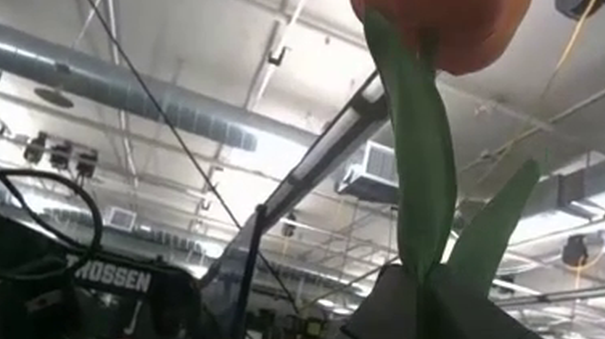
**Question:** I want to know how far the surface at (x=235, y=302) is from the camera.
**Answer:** around 0.993m

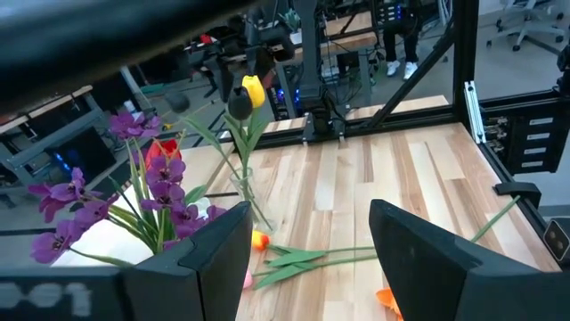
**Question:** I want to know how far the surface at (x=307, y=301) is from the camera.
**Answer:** around 0.443m

